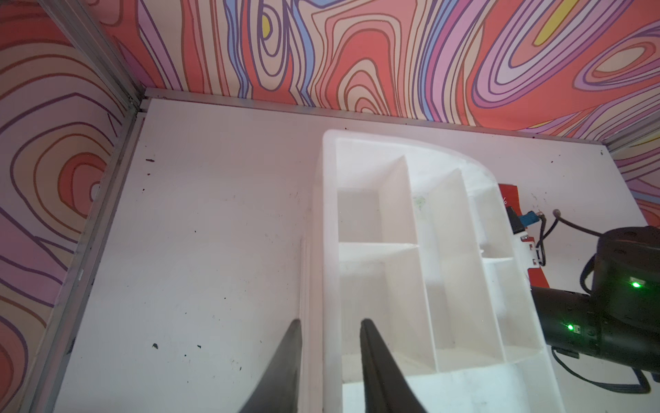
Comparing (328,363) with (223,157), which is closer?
(328,363)

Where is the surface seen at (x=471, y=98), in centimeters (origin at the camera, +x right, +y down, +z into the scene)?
(31.6, -22.0, 52.1)

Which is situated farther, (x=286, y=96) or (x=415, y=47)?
(x=286, y=96)

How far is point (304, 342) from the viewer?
0.422ft

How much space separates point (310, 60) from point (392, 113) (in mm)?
223

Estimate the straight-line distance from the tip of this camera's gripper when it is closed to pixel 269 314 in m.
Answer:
0.284

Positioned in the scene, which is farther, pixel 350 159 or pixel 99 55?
pixel 99 55

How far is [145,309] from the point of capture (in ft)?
1.047

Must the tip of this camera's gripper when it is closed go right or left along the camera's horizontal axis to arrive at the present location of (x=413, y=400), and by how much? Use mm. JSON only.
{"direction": "right", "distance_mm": 21}

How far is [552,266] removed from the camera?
46.1cm

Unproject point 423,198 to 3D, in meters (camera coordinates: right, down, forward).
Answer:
(0.084, -0.004, 0.211)

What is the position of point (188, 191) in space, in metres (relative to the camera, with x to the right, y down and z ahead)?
(-0.241, -0.018, 0.388)

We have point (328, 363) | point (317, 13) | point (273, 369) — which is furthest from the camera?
point (317, 13)

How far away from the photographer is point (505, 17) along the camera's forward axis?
1.246 feet

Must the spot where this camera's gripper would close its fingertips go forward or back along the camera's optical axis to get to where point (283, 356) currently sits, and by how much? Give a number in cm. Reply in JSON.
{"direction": "back", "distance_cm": 2.2}

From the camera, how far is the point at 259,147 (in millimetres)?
441

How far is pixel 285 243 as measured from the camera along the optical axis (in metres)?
0.385

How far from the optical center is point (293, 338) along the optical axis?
81 mm

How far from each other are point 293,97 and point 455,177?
0.408 metres

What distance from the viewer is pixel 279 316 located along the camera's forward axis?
0.344 metres

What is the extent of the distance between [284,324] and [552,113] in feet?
2.471

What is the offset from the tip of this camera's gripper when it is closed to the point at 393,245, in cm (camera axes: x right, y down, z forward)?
(4.2, -2.4, 6.0)

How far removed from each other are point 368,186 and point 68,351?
16.90 inches

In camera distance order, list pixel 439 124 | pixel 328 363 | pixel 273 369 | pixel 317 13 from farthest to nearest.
pixel 439 124
pixel 317 13
pixel 328 363
pixel 273 369

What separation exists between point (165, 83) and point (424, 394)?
605mm

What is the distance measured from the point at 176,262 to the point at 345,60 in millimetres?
432

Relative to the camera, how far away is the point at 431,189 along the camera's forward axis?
208 mm
